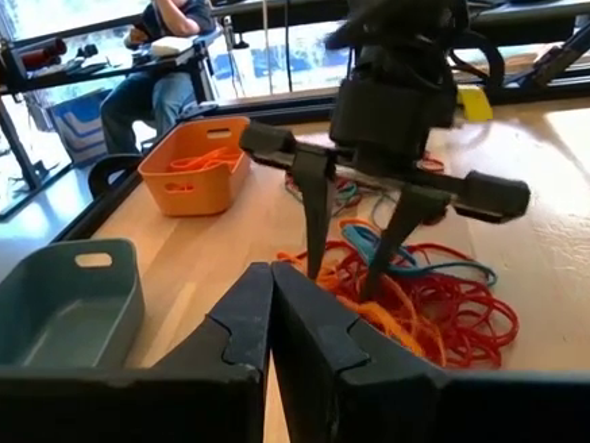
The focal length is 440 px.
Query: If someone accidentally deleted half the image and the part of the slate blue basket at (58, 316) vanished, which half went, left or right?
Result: left
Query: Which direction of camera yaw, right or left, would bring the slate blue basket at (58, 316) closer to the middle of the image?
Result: left
